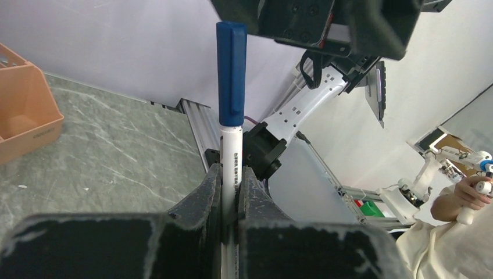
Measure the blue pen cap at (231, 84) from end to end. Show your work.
Physical size ≈ 4.0 cm
Endpoints: (231, 22), (231, 126)
Apparent size = 126 - 22 = 104 px
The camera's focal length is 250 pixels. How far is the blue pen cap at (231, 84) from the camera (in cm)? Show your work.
Distance from the camera = focal length * physical size / apparent size = 250 * 4.0 / 104 = 9.6 cm
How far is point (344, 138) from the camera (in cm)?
159.7
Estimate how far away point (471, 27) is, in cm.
128.5
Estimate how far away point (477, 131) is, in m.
1.92
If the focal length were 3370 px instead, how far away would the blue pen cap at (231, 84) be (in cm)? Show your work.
Distance from the camera = focal length * physical size / apparent size = 3370 * 4.0 / 104 = 129.6 cm
